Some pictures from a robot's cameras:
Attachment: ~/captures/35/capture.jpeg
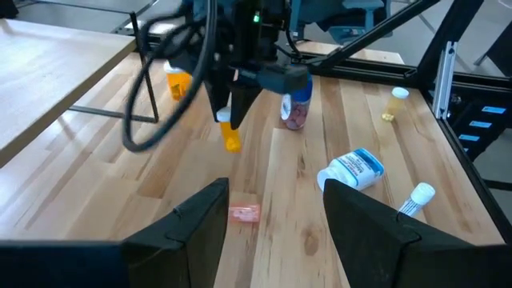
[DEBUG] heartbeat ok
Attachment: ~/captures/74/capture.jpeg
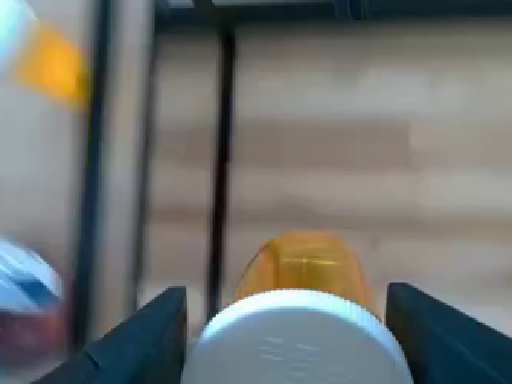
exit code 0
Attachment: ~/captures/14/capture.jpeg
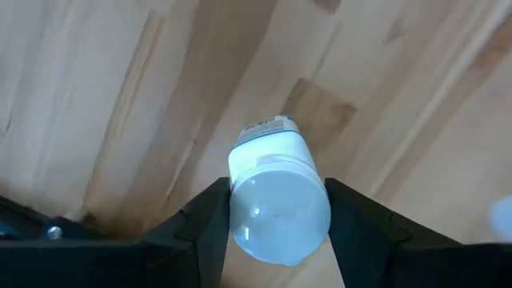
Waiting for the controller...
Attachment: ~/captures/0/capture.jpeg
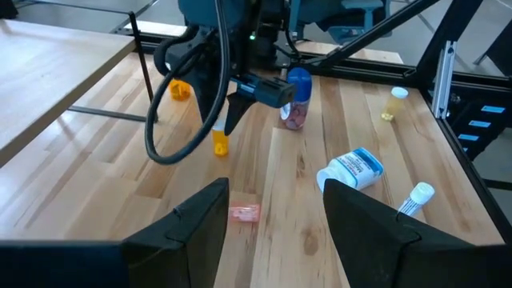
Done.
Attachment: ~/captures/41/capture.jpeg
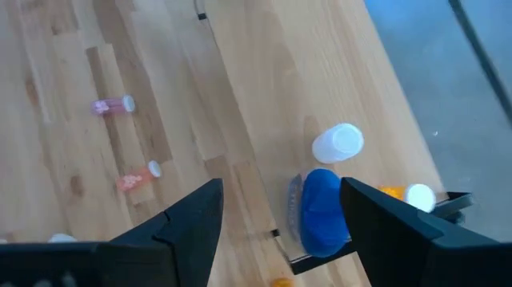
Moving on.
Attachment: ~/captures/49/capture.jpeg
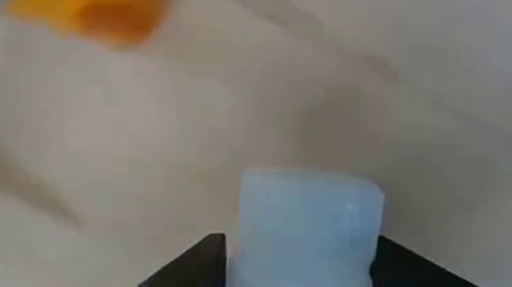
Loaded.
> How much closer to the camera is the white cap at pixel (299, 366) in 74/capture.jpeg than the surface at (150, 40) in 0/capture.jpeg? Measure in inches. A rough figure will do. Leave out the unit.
22
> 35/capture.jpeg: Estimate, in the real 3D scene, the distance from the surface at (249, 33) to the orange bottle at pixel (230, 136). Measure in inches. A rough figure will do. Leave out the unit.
6
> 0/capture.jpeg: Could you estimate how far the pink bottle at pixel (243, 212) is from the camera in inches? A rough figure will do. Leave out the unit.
13
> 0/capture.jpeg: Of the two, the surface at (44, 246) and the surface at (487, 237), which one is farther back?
surface at (487, 237)
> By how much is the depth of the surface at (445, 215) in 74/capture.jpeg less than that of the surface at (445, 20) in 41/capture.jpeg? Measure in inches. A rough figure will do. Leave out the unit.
45
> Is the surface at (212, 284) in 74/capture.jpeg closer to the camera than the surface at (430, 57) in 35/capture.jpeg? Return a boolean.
True
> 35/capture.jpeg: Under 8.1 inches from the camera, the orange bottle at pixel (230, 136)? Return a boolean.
False
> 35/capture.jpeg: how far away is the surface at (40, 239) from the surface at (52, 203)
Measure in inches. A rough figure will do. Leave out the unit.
2
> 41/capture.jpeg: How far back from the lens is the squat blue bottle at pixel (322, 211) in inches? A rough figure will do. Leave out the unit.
8
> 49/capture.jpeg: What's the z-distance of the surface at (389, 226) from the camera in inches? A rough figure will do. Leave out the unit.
5
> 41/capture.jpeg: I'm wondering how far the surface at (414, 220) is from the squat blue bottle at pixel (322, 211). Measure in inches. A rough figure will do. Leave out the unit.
5
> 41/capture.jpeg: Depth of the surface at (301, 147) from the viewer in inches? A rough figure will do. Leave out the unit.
11
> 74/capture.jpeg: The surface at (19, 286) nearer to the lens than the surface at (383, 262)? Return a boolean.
True
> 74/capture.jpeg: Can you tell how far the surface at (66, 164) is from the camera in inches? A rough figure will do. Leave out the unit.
8
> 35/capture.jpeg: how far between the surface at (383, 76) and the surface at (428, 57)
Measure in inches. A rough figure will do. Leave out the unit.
4
